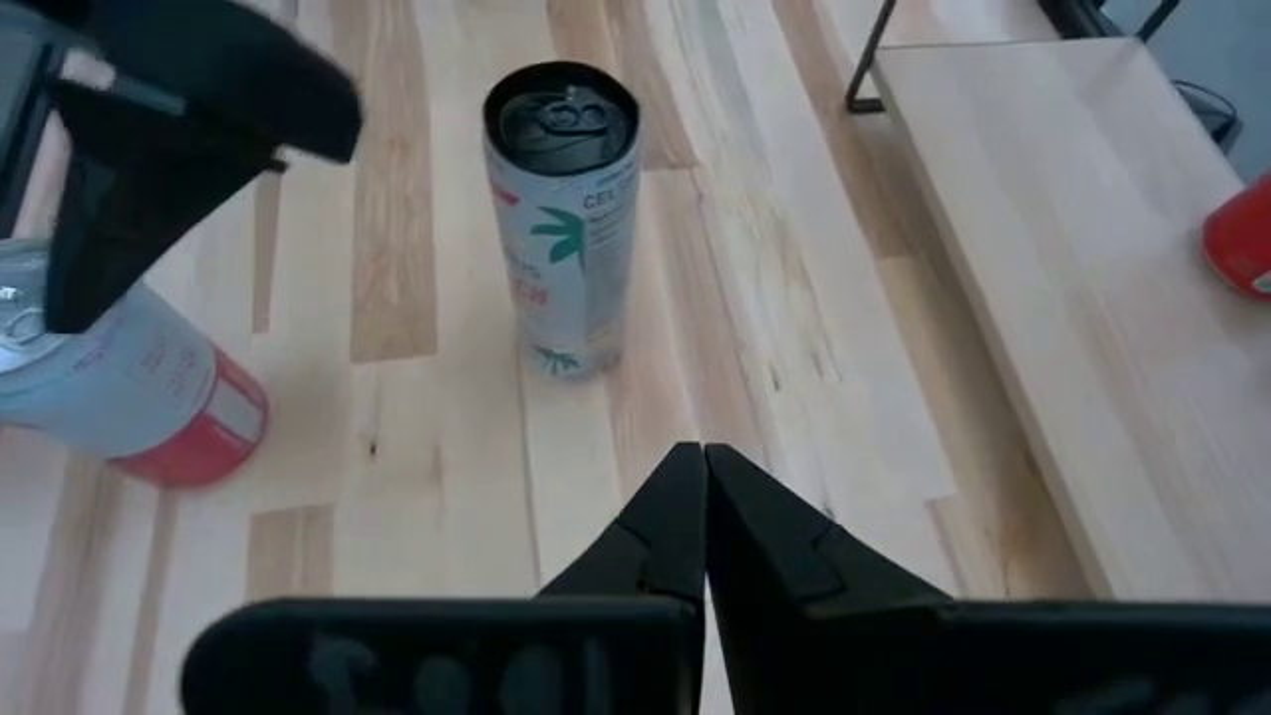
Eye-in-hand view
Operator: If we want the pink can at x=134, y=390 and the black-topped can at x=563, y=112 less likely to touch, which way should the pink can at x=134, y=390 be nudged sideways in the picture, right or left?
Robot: left
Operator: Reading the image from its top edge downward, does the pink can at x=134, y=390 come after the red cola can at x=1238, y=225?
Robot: yes
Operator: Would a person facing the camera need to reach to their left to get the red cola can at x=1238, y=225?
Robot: yes
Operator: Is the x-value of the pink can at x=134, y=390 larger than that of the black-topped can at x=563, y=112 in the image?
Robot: no
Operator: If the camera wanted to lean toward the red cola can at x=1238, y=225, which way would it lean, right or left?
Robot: right
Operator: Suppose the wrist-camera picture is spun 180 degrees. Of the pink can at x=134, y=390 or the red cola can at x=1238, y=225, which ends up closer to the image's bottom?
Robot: the red cola can
